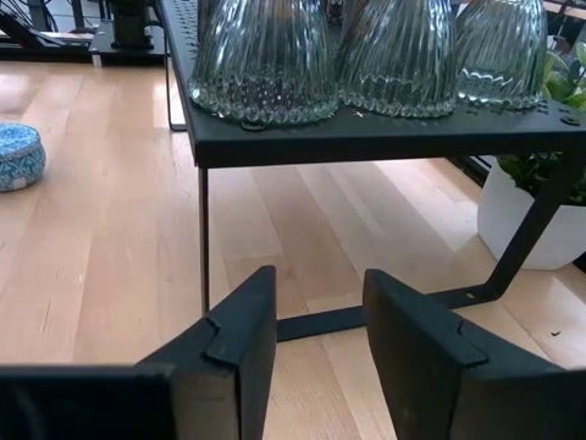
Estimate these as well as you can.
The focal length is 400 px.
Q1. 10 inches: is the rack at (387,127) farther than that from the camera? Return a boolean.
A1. False

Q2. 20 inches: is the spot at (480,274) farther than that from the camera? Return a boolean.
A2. False

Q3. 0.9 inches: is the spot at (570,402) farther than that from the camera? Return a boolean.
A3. True

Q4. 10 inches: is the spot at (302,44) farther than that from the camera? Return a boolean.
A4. False

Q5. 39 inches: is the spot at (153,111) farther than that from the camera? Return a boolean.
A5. False

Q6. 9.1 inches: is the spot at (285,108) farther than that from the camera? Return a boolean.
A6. False

